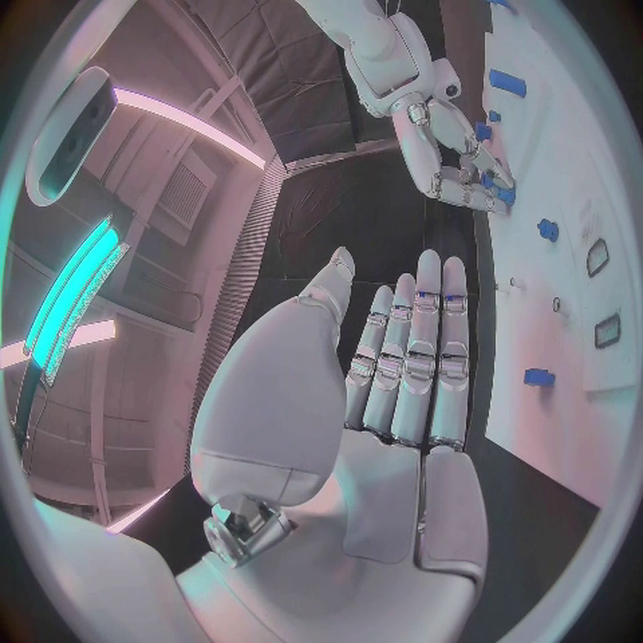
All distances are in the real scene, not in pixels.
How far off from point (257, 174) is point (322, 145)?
39.25 inches

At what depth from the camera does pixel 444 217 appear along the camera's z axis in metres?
0.650

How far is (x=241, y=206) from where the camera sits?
1627 millimetres

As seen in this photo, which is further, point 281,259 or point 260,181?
point 260,181

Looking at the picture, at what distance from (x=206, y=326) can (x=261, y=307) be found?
69.7cm

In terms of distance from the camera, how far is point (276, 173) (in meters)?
1.471

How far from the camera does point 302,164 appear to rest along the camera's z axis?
1.261m

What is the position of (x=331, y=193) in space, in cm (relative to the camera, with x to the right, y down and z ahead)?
(3.7, -65.1, 103.2)

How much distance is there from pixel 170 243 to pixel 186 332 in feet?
2.558

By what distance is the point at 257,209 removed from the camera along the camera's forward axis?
146.5cm

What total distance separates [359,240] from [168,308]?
181.0 centimetres

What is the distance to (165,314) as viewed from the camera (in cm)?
135.8

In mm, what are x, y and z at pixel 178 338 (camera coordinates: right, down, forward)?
(-1368, 110, 1373)

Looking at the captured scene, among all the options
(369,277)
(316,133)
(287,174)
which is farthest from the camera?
(287,174)

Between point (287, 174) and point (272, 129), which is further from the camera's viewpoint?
point (287, 174)

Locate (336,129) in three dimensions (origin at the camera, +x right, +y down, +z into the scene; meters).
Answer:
(0.075, -1.034, 0.953)

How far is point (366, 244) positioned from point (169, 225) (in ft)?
6.144

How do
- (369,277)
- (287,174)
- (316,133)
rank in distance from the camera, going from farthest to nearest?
(287,174), (316,133), (369,277)

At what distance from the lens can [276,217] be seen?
124.2 centimetres

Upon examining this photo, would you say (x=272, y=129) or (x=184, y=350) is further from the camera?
(x=184, y=350)

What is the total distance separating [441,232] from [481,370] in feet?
2.039

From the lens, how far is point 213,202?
5.549ft

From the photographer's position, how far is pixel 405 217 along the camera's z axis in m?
0.756
